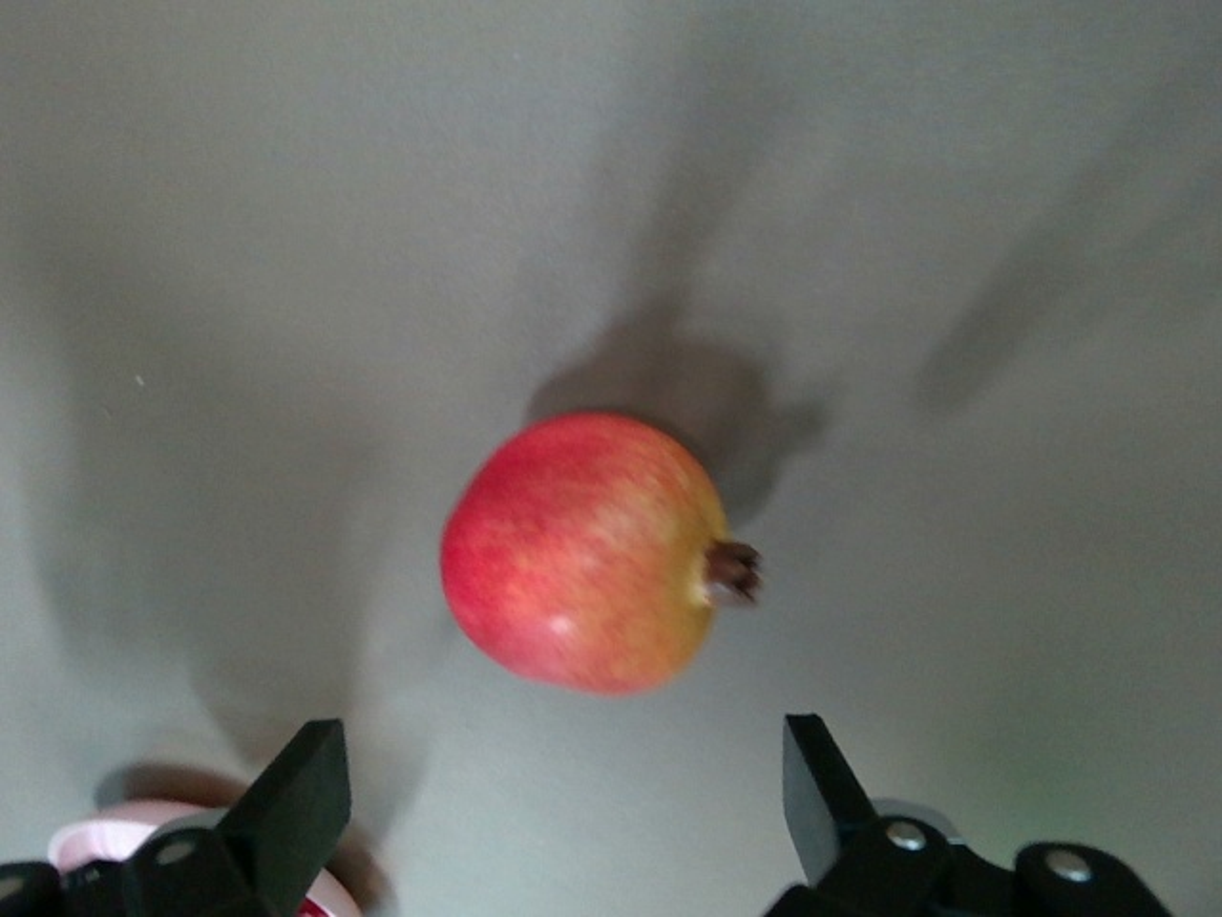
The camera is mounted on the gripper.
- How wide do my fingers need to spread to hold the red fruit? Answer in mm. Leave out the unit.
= 72
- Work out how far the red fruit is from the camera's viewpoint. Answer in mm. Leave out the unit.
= 170
